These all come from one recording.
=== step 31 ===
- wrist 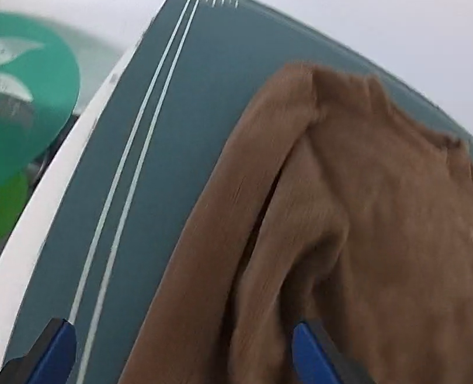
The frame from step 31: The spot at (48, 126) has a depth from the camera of 43.4 centimetres.
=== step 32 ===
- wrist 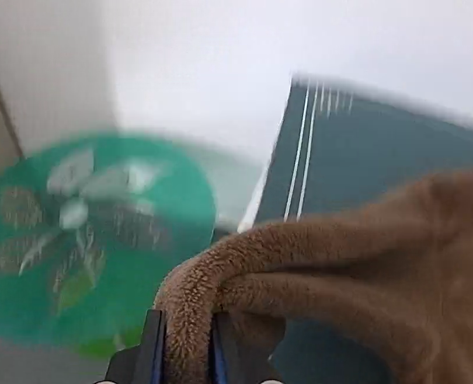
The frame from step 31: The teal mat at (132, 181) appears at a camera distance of 22.7 centimetres.
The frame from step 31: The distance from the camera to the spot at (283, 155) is 26.7 centimetres.
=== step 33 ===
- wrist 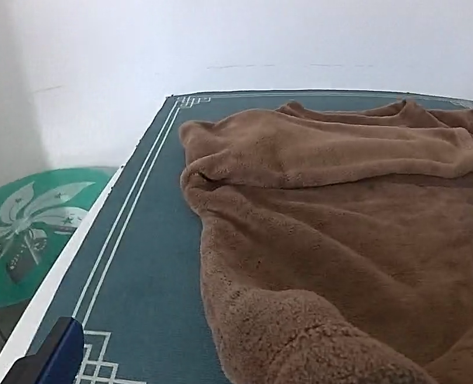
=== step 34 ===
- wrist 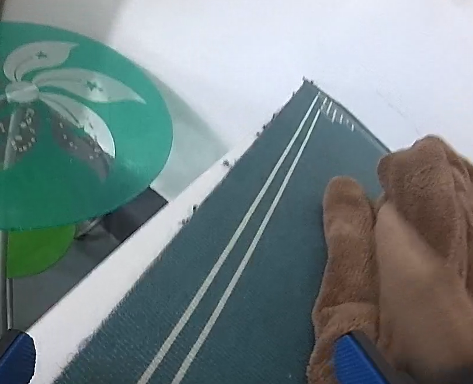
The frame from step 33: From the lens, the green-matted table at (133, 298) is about 26.0 centimetres away.
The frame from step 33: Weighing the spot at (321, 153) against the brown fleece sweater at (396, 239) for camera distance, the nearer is the brown fleece sweater at (396, 239).
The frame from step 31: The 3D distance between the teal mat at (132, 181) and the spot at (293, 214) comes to 10.5 centimetres.
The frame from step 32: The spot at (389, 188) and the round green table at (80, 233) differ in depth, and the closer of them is the spot at (389, 188).
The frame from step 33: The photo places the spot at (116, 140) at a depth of 83.8 centimetres.
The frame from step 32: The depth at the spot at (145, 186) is 61.3 centimetres.
